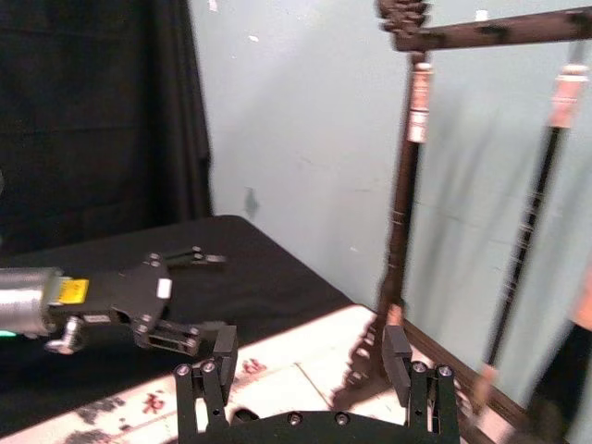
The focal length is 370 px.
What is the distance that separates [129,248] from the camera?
69.6cm

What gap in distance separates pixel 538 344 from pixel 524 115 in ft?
0.68

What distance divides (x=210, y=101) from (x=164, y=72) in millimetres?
247

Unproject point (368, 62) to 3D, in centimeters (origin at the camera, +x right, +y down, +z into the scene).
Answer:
(9.5, -20.4, 46.2)

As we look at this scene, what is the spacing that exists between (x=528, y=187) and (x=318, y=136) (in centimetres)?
34.2

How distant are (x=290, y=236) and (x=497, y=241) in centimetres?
44.6

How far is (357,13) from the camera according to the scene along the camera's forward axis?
467mm

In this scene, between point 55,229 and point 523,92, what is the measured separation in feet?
2.77

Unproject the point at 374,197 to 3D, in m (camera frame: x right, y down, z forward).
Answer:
(0.110, -0.034, 0.500)

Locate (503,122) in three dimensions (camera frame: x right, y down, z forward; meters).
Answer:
(0.188, -0.089, 0.324)

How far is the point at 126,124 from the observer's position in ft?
2.57

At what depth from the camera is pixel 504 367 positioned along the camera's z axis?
1.196ft

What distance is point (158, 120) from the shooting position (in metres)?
0.82

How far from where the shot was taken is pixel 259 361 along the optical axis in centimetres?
43.1

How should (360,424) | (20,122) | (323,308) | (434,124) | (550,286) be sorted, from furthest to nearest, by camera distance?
1. (20,122)
2. (323,308)
3. (434,124)
4. (550,286)
5. (360,424)

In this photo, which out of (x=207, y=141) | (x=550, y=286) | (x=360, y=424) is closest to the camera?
(x=360, y=424)

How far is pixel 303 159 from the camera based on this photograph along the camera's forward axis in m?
0.65

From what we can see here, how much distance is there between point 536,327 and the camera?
328mm

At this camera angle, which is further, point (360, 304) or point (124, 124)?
point (124, 124)

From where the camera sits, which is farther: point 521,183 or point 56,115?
point 56,115

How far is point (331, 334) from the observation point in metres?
0.47

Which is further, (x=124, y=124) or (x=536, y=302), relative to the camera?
(x=124, y=124)

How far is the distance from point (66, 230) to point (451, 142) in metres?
0.77
